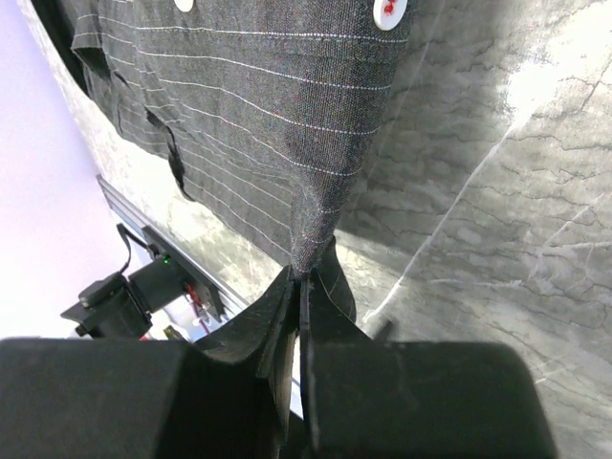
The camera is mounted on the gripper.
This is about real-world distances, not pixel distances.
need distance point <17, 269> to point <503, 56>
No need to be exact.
32 inches.
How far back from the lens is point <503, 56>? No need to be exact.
4 inches.
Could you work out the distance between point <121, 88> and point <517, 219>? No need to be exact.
12 inches.
